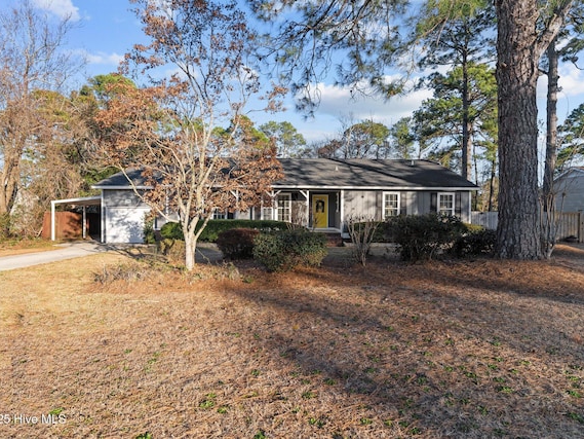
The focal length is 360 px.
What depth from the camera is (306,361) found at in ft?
11.0

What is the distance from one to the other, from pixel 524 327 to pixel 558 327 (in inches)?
15.8

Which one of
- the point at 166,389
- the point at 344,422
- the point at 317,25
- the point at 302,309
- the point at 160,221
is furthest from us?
the point at 160,221

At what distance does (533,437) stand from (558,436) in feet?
0.51

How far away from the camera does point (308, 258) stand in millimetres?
7525

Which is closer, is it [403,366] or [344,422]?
[344,422]

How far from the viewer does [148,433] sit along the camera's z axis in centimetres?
232

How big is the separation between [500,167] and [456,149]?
20089 mm

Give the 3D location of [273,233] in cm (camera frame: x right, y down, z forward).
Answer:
(-40, 31, 770)

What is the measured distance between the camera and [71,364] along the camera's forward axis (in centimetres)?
348

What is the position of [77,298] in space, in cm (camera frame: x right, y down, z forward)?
(-364, 134, 614)

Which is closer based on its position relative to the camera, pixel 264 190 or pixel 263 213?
pixel 264 190

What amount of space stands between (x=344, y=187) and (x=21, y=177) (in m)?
18.3

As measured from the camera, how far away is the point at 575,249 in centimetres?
1088

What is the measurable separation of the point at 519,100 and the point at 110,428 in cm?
908

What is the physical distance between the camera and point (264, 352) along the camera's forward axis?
3631 mm

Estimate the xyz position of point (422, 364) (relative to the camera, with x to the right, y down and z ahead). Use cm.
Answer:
(118, 131, 318)

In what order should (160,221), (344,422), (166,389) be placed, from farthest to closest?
(160,221)
(166,389)
(344,422)

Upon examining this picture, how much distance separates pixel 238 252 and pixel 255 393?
730 centimetres

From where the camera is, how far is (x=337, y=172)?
19071mm

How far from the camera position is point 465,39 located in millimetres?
19719

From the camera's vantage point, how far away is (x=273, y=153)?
8.56 metres
